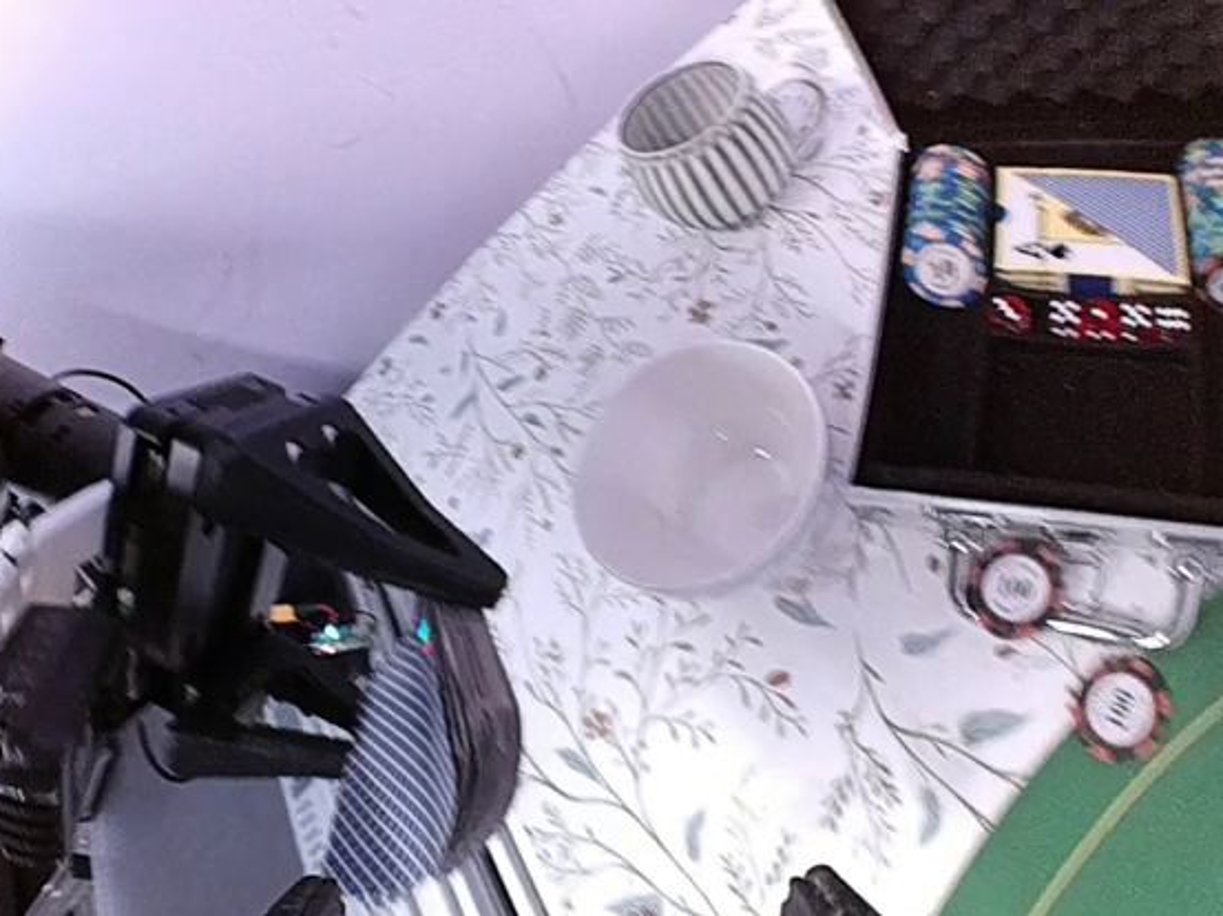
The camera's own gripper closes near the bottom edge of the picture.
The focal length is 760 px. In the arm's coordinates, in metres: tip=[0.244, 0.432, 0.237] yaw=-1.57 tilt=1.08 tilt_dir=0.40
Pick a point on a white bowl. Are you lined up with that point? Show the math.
White bowl: at (699, 476)
Where the gripper would land if it went straight down: (908, 881)
Offset right in the image ≈ -0.059 m
Offset up in the image ≈ 0.195 m
Image right, in the arm's axes = (cos(yaw), sin(yaw)) = (cos(-1.57), sin(-1.57)) = (0.001, -1.000)
Image up, in the arm's axes = (-sin(yaw), cos(yaw)) = (1.000, 0.001)
Move = offset right × image right + offset up × image up = -0.059 × (0.001, -1.000) + 0.195 × (1.000, 0.001) = (0.195, 0.059) m
Target = tip + move = (0.244, 0.432) + (0.195, 0.059) = (0.439, 0.491) m
Distance to move = √(0.195² + 0.059²) = 0.204 m
Lined up (within 0.02 m)? 0.204 ≥ 0.02, so no
